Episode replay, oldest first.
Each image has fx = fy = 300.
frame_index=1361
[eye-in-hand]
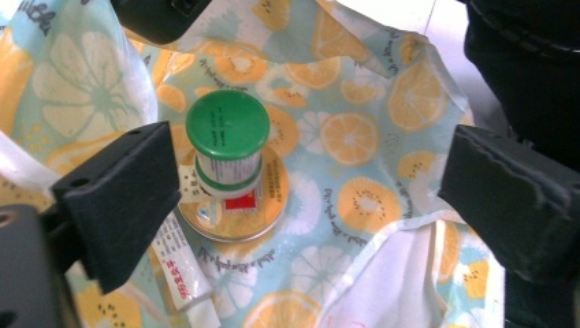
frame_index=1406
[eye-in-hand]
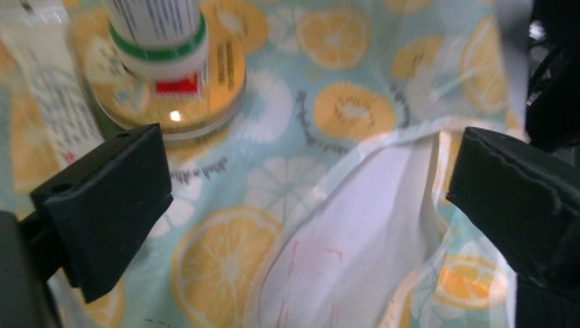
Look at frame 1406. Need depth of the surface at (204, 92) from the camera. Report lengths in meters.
0.13 m.
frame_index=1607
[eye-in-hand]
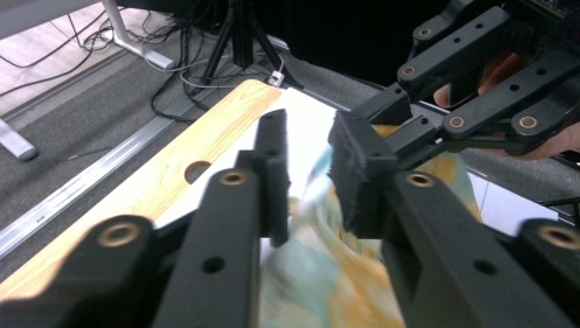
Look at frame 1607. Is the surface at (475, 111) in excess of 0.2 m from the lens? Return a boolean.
False
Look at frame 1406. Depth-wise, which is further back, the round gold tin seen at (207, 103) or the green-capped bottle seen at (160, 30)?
The round gold tin.
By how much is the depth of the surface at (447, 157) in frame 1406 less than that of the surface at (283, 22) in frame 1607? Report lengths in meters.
1.31 m.
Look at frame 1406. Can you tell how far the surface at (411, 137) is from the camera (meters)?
0.17 m.
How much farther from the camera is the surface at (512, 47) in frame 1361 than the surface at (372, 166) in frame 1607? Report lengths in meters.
0.12 m.
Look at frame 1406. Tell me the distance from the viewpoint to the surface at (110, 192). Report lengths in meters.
0.07 m.
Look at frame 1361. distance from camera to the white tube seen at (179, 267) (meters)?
0.16 m.
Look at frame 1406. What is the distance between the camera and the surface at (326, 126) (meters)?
0.16 m.
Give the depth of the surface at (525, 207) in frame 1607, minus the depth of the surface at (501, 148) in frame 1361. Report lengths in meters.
0.39 m.
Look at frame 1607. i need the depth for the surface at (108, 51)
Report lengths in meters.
1.59 m.
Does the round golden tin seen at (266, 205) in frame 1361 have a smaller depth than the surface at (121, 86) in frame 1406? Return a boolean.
False
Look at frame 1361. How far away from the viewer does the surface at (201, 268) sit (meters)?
0.18 m.
